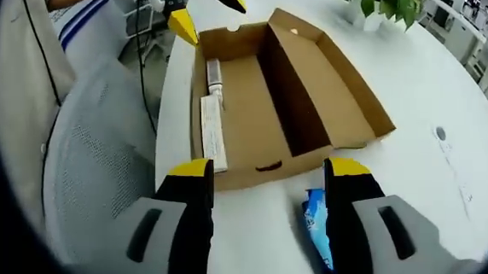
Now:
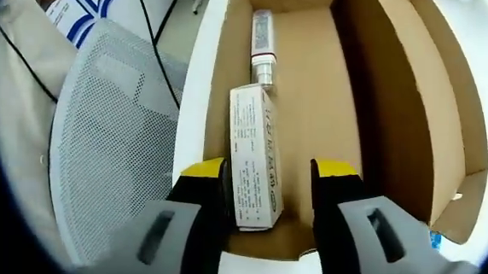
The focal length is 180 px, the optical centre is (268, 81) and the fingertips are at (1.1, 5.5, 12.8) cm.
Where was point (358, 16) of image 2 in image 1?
[273, 58]
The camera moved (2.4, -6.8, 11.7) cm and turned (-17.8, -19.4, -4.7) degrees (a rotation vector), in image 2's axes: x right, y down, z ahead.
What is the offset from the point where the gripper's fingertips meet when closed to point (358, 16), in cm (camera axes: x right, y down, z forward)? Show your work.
In image 1: (273, 58)
Lens distortion: too large to triangulate
Depth by eye ≈ 18.7 cm
Right of the camera ≈ 10.8 cm
Down from the camera ≈ -7.8 cm
Offset = (right, down, depth) - fingertips = (10.8, -7.8, 18.7) - (1.1, 5.5, 12.8) = (9.7, -13.3, 5.9) cm
Between the fingers? no
